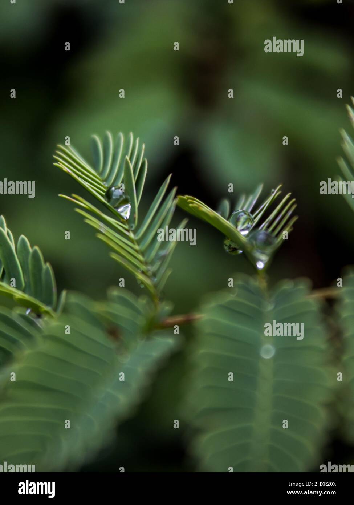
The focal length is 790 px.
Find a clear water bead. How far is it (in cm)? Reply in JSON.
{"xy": [261, 247], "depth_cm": 8.5}
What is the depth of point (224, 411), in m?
0.070
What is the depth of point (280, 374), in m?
0.073
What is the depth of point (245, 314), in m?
0.079
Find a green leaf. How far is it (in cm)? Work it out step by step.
Location: (260, 381)
Opposite edges: (257, 471), (258, 281)
Apparent size = √((258 − 257)² + (471 − 281)²) = 190 px
Actual size ≈ 1.7 cm
Distance = focal length × actual size / apparent size = 790 × 1.7 / 190 = 7.1 cm
